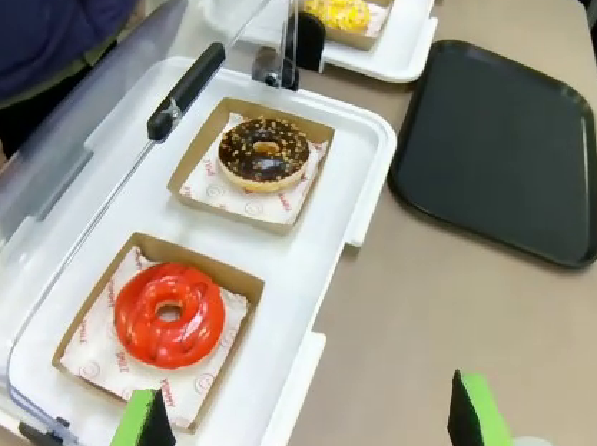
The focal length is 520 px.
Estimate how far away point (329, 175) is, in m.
0.544
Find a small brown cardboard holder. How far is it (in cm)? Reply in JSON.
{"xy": [232, 279], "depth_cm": 44.3}
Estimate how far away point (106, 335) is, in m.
0.419
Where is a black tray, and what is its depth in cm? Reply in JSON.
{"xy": [496, 150], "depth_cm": 59.1}
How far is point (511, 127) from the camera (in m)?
0.617
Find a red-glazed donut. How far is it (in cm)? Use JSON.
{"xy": [162, 343], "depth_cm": 39.5}
